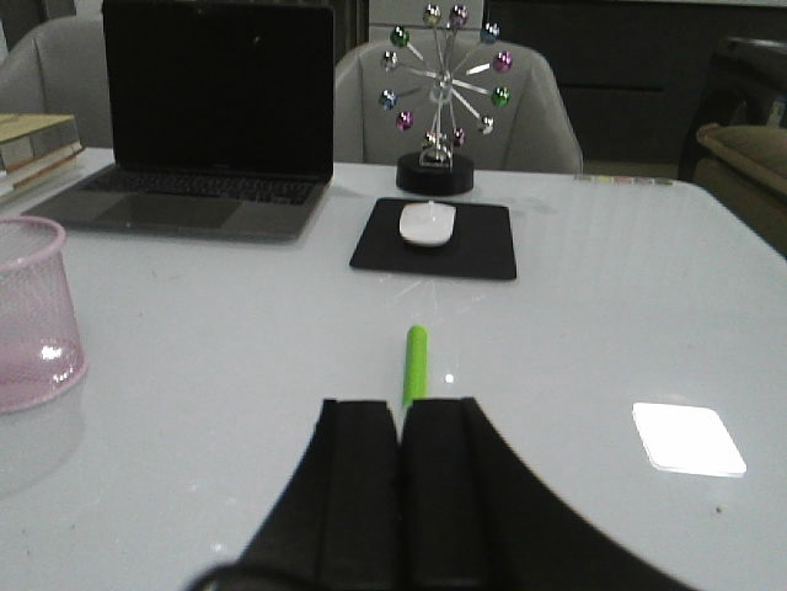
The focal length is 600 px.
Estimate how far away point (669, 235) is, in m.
0.694
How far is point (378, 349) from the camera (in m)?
0.467
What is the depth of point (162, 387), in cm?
41.8
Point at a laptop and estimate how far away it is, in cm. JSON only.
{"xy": [223, 85], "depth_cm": 79.2}
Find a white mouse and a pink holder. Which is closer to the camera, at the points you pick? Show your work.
White mouse: at (424, 222), depth ≈ 64.2 cm
Pink holder: at (42, 356), depth ≈ 39.0 cm
Comparison: 39.0 < 64.2
Closer: pink holder
